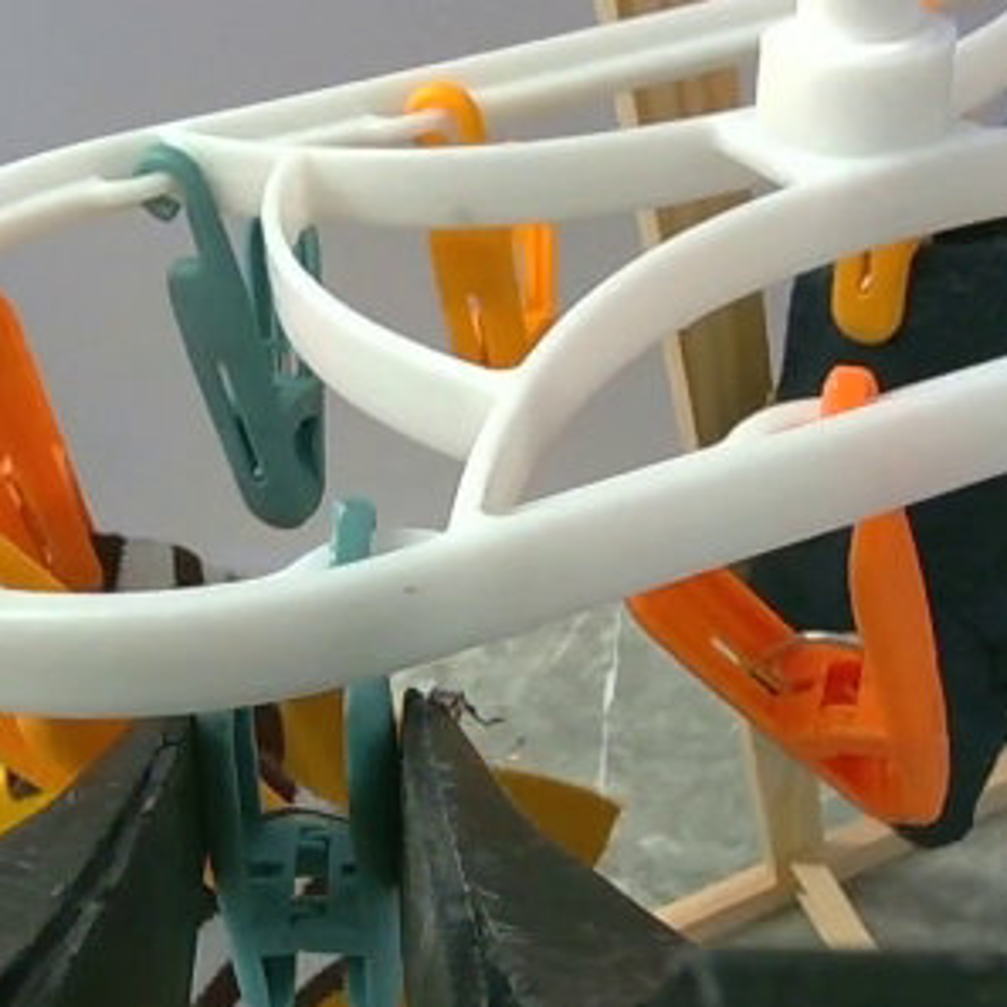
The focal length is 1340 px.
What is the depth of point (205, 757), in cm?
13.8
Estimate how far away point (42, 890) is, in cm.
9.1
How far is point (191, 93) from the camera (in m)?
0.546
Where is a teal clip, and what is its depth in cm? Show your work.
Position in the image: (259, 391)
Endpoints: (167, 145), (309, 516)
Size in the image = √((309 - 167)² + (516 - 145)²) = 397 px
True size ≈ 6.5 cm
Distance from the camera = focal length · true size / size in the image = 1340 · 6.5 / 397 = 21.9 cm
